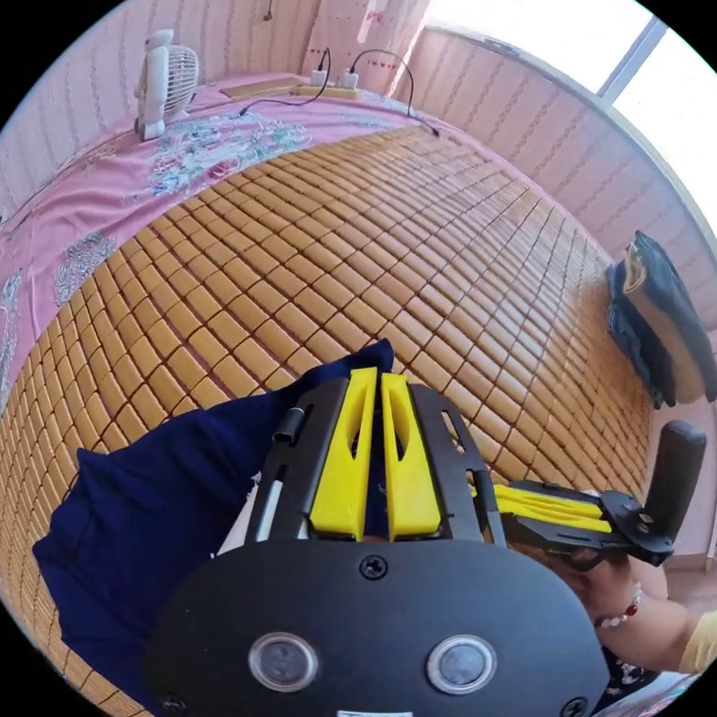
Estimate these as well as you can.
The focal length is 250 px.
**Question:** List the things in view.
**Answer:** In view are two black and yellow grippers, dark blue fabric, a tiled tan mat, a pink patterned sheet, a white fan, plugged-in cables, a folded stack of clothing, a window and a person's arm.

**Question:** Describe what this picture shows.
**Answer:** A fisheye view shows a black gripper with yellow fingers over dark blue fabric on a bed covered by a tan mat, with a second gripper held by a person at the right.

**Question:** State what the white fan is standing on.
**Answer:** The white fan is standing on the pink patterned sheet, next to the wall.

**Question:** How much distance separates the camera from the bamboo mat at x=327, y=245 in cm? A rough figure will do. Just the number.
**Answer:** 26

